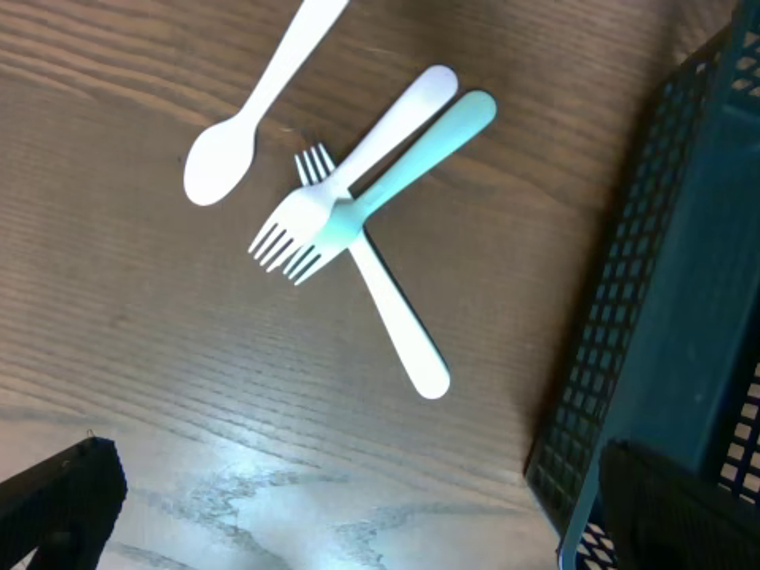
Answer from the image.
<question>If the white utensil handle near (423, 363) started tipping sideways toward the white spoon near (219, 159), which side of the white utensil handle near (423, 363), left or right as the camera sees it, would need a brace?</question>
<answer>left</answer>
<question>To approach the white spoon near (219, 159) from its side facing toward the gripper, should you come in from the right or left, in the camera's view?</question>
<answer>right</answer>
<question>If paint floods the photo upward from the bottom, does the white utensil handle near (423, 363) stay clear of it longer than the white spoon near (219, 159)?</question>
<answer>no</answer>
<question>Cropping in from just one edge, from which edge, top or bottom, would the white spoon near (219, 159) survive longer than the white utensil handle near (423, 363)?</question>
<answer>bottom</answer>
